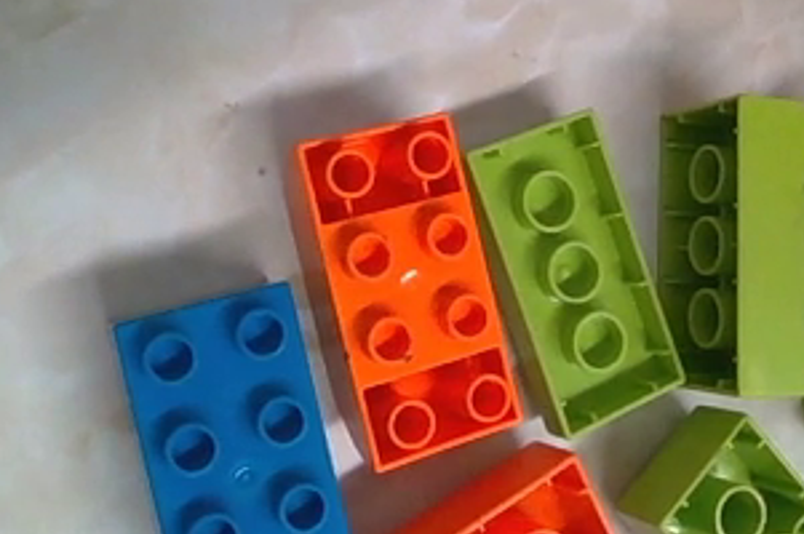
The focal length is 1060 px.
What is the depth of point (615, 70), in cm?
24.6
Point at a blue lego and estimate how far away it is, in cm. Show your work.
Position in the image: (239, 481)
Opposite edges: (152, 500), (329, 459)
Apparent span = sqrt((329 - 152)^2 + (500 - 459)^2) = 182 px
True span ≈ 3.1 cm
Depth = focal length * true span / apparent span = 1060 * 3.1 / 182 = 18.1 cm
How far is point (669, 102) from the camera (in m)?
0.25
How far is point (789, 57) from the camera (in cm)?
26.8
